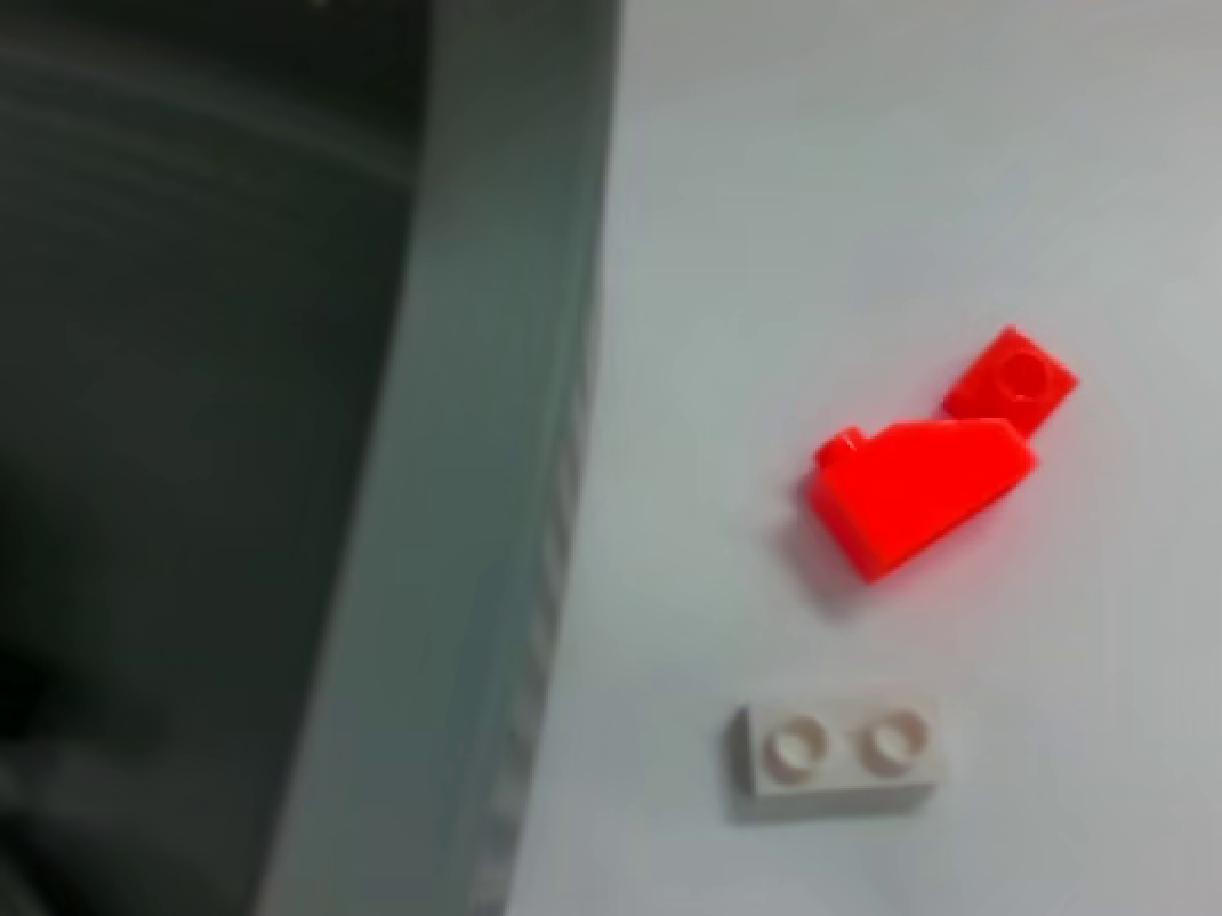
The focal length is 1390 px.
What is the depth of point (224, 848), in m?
0.23
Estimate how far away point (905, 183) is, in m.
0.26
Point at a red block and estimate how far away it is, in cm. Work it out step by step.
Pixel: (1013, 382)
Opposite edges: (976, 363), (1041, 422)
Size in the image = √((1041 - 976)² + (422 - 363)²) = 88 px
True size ≈ 1.5 cm
Depth = focal length · true size / size in the image = 1390 · 1.5 / 88 = 23.7 cm
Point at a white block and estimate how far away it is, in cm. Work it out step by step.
Pixel: (841, 743)
Opposite edges: (750, 750), (939, 738)
Size in the image = √((939 - 750)² + (750 - 738)²) = 189 px
True size ≈ 3.0 cm
Depth = focal length · true size / size in the image = 1390 · 3.0 / 189 = 22.1 cm
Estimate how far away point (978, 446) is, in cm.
23.1
